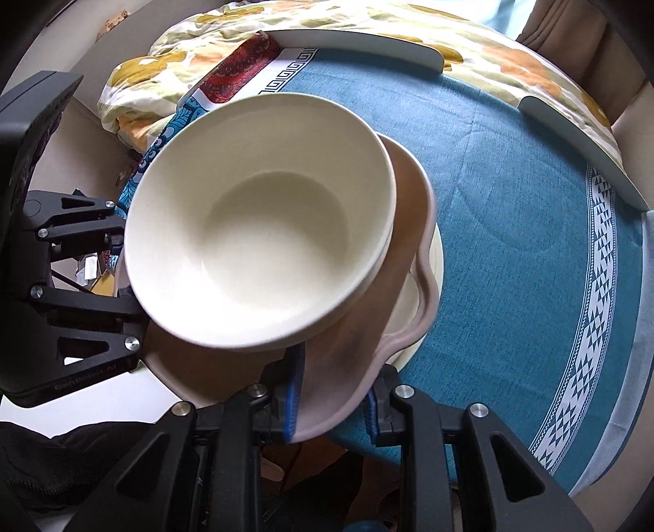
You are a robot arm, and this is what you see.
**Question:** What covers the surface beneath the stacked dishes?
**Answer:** A blue cloth with patterned bands covers it.

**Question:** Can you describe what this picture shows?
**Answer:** A wide-angle view shows a cream bowl stacked on a pinkish dish over a blue patterned cloth, with black gripper parts in the foreground and floral fabric behind.

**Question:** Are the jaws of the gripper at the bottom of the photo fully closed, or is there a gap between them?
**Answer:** There is a gap between the jaws, so they are not fully closed.

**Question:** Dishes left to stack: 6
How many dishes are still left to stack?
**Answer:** There are 6 dishes left to stack.

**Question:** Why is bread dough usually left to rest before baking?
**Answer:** Resting gives the yeast time to make gas so the dough rises.

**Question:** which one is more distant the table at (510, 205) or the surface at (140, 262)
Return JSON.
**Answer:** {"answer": "table at (510, 205)"}

